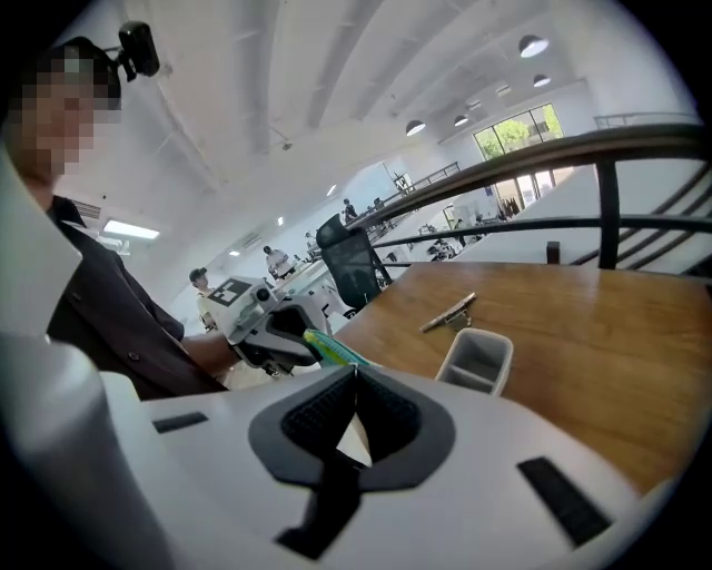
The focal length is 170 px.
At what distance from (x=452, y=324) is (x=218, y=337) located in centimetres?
50.9

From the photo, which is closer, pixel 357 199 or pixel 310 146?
pixel 310 146

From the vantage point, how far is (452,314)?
387 mm

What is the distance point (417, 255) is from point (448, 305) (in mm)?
5367

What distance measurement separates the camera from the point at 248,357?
0.615 feet

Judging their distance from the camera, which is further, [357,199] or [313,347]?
[357,199]

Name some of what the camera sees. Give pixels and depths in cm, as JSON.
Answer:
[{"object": "green pouch", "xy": [329, 347], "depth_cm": 14.0}]

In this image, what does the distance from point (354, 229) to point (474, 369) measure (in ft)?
3.215

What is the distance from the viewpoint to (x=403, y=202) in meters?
0.782

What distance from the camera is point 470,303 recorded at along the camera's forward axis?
1.310 ft

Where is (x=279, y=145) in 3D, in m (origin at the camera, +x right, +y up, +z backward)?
(-1.806, 3.288, -3.207)

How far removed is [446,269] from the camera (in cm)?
59.6

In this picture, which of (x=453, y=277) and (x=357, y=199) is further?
(x=357, y=199)

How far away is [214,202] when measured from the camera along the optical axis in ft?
10.121

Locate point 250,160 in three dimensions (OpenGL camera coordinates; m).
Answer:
(-2.452, 2.847, -3.094)

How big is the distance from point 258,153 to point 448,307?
482.7 cm

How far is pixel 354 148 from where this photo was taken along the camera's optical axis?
4.223 m

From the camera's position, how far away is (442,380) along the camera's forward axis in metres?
0.236
